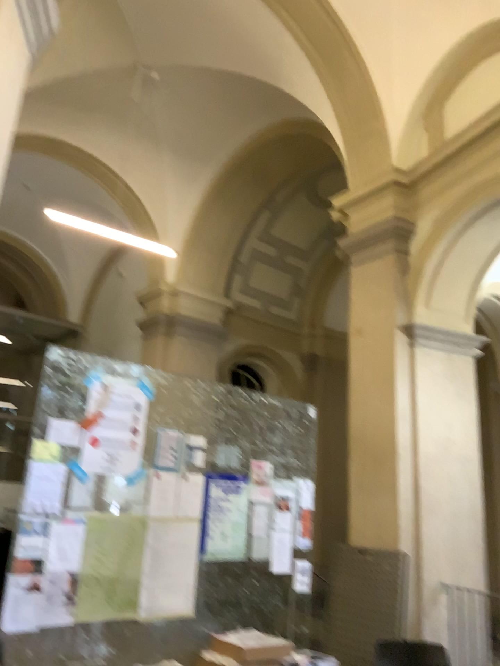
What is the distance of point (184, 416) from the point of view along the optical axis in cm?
411

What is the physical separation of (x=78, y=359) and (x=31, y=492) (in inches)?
34.2

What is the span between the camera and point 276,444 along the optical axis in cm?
464

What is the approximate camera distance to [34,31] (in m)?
3.47

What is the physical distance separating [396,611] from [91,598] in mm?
1865

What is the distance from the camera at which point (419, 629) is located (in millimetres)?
3312

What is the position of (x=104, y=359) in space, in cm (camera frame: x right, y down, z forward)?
(-101, 19, 384)

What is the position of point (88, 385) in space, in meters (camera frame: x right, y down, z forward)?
(-1.06, 0.35, 3.63)

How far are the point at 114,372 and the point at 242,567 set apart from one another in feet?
5.79

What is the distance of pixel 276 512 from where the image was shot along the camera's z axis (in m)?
4.50

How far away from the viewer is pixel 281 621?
4.14m

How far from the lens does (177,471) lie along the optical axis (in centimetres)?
398

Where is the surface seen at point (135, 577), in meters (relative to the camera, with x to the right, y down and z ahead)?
(-0.75, 1.59, 3.60)

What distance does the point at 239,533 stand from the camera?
425cm

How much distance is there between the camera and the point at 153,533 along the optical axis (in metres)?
3.75

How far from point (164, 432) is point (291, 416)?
129 cm
